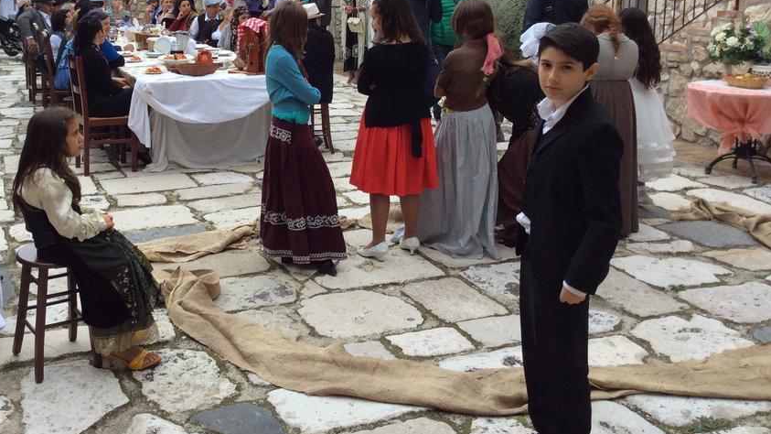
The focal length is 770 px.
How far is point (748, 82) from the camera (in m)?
6.238
